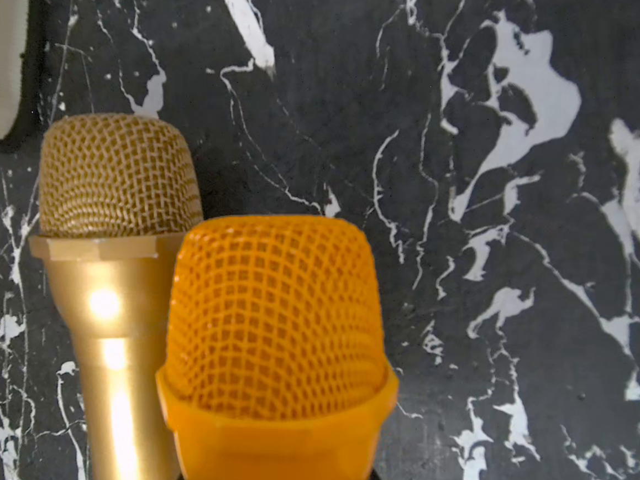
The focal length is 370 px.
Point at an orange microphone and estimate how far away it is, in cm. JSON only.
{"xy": [275, 378], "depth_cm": 6.7}
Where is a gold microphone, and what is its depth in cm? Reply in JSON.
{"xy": [116, 191], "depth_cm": 9.3}
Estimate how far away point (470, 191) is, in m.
0.12
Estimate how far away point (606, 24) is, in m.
0.11
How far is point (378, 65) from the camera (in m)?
0.12
